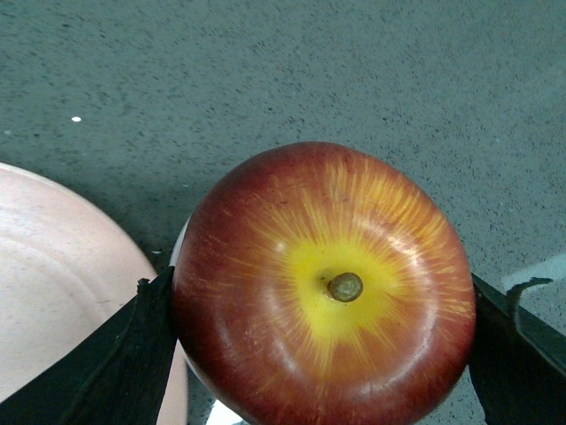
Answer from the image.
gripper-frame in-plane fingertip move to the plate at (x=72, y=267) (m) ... 0.112 left and 0.038 down
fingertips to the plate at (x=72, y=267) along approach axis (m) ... 0.055
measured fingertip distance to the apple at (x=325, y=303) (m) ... 0.028
